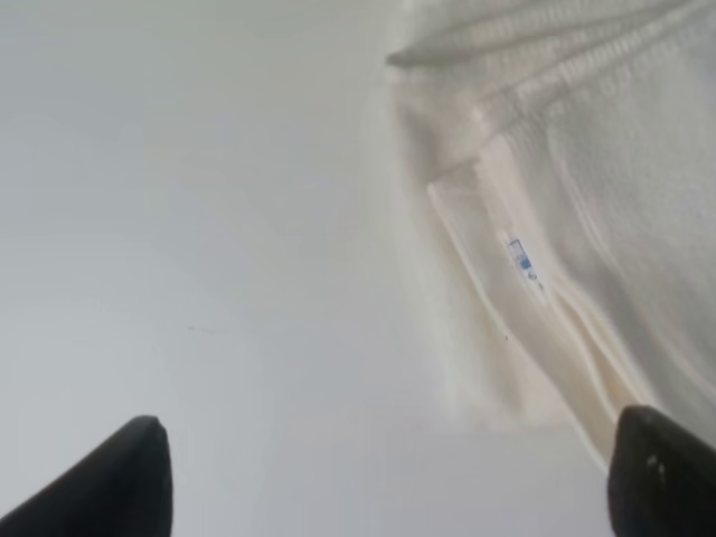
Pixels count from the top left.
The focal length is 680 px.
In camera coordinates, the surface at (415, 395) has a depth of 0.284 metres.
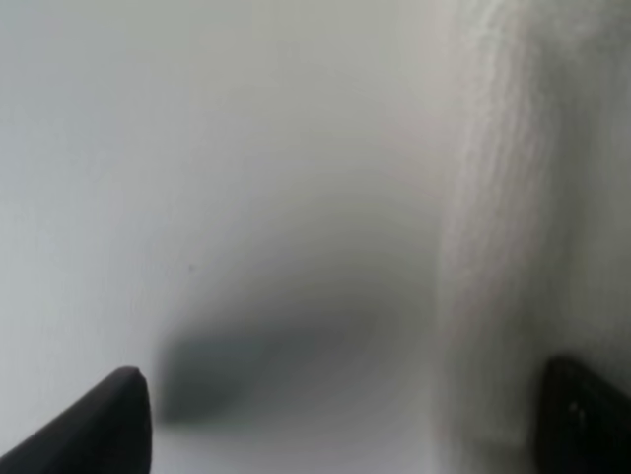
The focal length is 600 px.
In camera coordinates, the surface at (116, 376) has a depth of 0.113 metres.
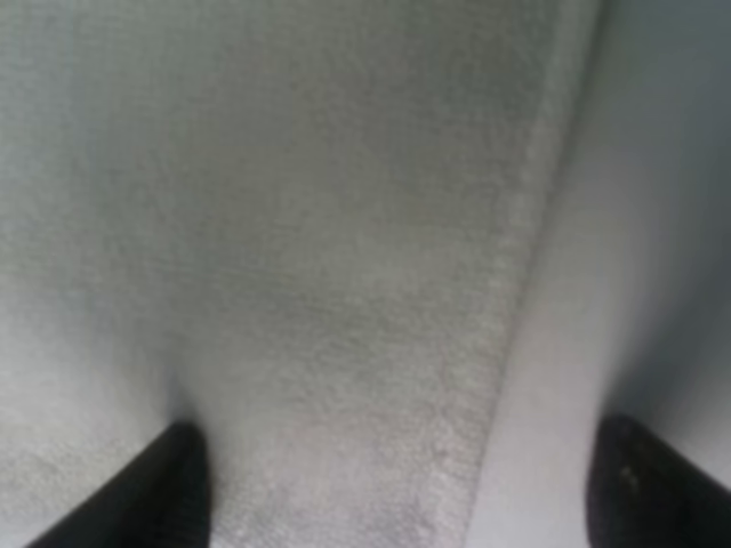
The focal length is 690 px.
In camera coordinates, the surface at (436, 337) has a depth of 0.115 metres.
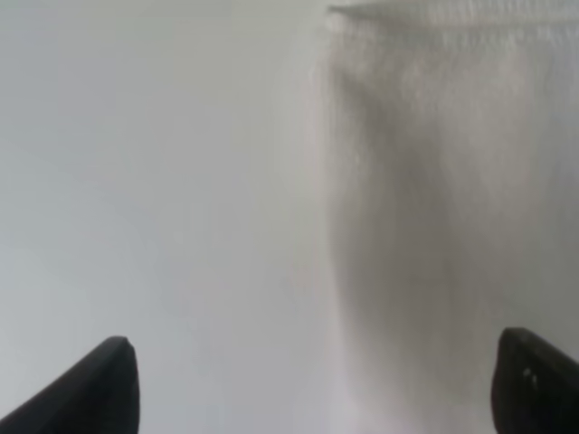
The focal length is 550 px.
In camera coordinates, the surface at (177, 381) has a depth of 0.184 metres.
